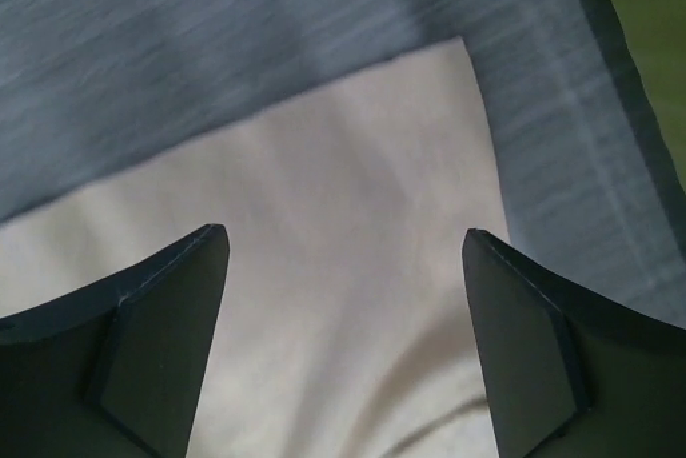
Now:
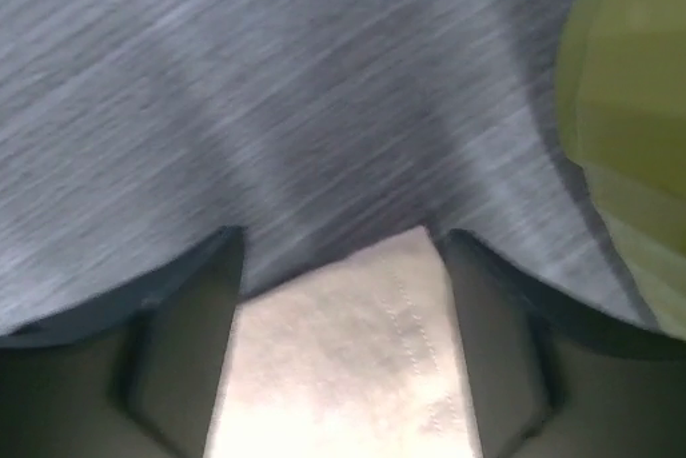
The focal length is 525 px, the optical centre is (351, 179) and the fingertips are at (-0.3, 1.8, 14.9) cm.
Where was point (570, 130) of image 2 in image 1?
out of view
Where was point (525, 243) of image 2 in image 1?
[549, 67]
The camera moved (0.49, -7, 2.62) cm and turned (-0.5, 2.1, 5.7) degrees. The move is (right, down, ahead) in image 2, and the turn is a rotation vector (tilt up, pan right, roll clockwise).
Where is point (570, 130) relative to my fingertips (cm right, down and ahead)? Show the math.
Same point in image 1: out of view, so can't triangulate
Depth by eye: about 15.2 cm
Right of the camera = (x - centre x) * depth / focal length = (570 - 351) * 15.2 / 525 = 6.3 cm
Down from the camera = (y - centre y) * depth / focal length = (130 - 179) * 15.2 / 525 = -1.4 cm
Offset = (right, down, depth) - fingertips = (6.3, -1.4, 15.2) - (-0.3, 1.8, 14.9) = (6.6, -3.2, 0.3) cm
Between the fingers? no
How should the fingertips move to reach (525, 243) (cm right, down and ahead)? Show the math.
Same point in image 1: (549, 67)
Lens distortion: small
With the camera's turn undone = (549, 67) rotated by (0.5, -2.1, -5.7) degrees = (516, 46)
Disparity in y = 46 - 243 = -197 px
Pixels from centre = 46 - 179 = -133 px
Depth = (focal length * move down - pixels from centre * move ahead) / disparity = (525 * (-7) - (-133) * 2.62) / (-197) = (-3675 - (-348.46)) / (-197) = -3326.54 / (-197) = 16.9 cm
Right of the camera = (x - centre x) * depth / focal length = (525 - 351) * 16.9 / 525 = 5.6 cm
Down from the camera = (y - centre y) * depth / focal length = (243 - 179) * 16.9 / 525 = 2.1 cm
Offset = (right, down, depth) - fingertips = (5.6, 2.1, 16.9) - (-0.3, 1.8, 14.9) = (5.9, 0.3, 2.0) cm
Between the fingers? no
